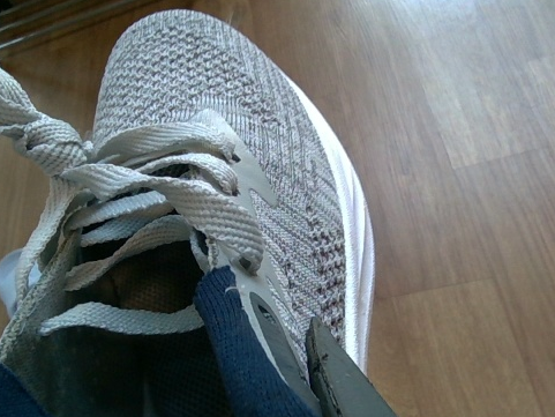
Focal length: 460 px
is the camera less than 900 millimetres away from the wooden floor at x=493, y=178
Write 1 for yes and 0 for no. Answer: 1
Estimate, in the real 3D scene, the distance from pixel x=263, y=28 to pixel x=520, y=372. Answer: approx. 643 millimetres
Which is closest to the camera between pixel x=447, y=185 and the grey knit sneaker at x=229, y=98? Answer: the grey knit sneaker at x=229, y=98
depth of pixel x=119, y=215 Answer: approx. 115 millimetres
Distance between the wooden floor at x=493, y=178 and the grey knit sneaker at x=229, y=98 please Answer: approx. 491 millimetres
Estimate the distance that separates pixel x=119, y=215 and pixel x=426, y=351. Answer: approx. 472 millimetres
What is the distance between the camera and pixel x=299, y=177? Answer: approx. 156 millimetres
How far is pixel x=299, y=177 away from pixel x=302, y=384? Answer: approx. 92 millimetres
